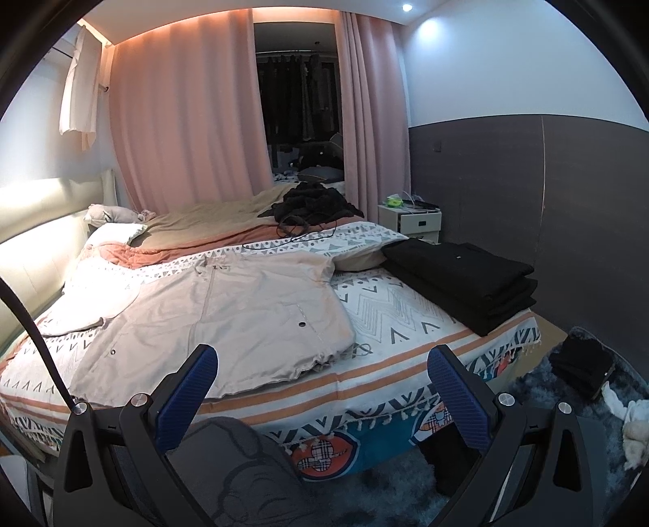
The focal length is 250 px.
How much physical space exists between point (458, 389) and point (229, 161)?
170.2 cm

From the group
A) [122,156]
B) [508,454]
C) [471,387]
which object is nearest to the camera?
[508,454]

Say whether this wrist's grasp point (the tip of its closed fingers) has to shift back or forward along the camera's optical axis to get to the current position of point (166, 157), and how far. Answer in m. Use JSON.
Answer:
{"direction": "forward", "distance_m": 1.161}

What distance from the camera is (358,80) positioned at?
4.653 ft

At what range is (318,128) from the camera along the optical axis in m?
1.869

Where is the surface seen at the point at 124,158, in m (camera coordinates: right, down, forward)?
(-1.331, -0.779, 1.165)

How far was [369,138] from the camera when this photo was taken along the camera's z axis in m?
1.654

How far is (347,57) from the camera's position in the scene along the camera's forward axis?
4.311 feet

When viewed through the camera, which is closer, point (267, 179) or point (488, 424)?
point (488, 424)

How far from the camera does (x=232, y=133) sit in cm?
136.2

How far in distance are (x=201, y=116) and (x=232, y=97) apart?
230 millimetres

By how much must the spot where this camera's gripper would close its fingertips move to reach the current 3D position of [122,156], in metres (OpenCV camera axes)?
(-1.352, -0.833, 1.022)

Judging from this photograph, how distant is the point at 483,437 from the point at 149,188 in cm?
185.6

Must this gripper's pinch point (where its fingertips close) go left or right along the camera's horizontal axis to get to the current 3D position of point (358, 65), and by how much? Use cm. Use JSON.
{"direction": "right", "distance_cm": 23.2}

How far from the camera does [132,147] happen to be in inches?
45.98

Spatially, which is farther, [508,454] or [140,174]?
[140,174]

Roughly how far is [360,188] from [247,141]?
2.835 ft

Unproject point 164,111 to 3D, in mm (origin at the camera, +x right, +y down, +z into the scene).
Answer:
(-1050, -1072, 1158)

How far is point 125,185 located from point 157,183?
0.829 ft

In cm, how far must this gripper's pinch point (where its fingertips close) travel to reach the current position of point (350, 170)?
179.3

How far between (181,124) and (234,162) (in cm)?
47.8

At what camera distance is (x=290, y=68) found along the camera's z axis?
155.1cm

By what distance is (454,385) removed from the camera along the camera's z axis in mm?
84

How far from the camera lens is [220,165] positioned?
143.2 cm

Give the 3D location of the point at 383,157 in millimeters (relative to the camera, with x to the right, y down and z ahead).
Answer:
(450, -925, 1809)

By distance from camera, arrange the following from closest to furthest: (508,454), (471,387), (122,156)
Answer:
(508,454) → (471,387) → (122,156)

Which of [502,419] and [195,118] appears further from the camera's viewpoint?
[195,118]
